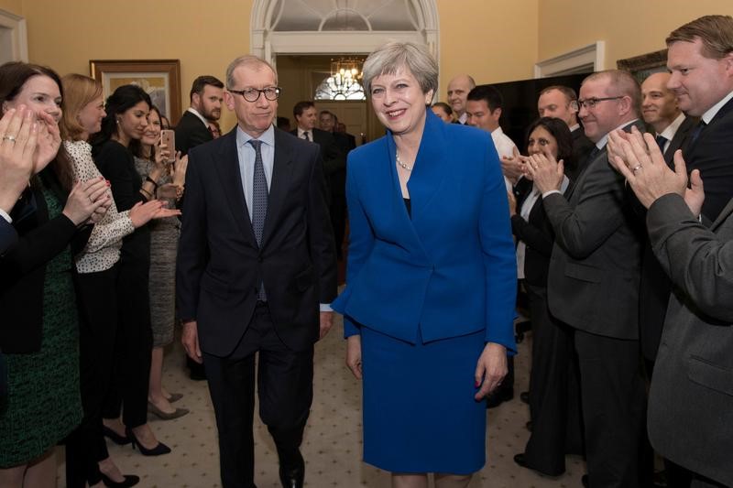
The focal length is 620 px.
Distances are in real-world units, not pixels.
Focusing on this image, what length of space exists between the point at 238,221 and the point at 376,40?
616 centimetres

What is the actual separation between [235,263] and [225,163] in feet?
1.32

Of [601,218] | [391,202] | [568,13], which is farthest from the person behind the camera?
[568,13]

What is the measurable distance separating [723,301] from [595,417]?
1.35m

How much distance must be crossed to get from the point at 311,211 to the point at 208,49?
6.03 m

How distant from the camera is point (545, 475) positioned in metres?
3.06

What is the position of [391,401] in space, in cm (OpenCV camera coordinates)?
(9, 53, 210)

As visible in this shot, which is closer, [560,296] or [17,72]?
[17,72]

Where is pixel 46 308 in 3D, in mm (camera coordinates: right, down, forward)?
(-1058, 212, 2057)

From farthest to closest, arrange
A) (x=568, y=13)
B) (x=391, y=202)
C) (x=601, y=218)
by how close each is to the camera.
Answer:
(x=568, y=13), (x=601, y=218), (x=391, y=202)

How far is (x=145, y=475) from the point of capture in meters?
3.10

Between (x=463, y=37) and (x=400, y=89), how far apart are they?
6556 millimetres

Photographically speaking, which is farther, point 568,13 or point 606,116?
point 568,13

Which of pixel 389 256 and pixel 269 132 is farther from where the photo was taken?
pixel 269 132

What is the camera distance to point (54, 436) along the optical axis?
2100 mm

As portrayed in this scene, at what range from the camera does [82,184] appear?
6.76ft

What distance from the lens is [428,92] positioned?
202cm

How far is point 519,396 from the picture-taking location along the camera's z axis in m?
4.09

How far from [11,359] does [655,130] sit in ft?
11.9

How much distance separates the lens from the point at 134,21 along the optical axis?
7770 millimetres

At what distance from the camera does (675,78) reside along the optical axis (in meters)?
2.06

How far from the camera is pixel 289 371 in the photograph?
8.35 ft

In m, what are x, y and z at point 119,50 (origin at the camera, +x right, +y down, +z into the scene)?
(-3.10, -2.43, 7.81)
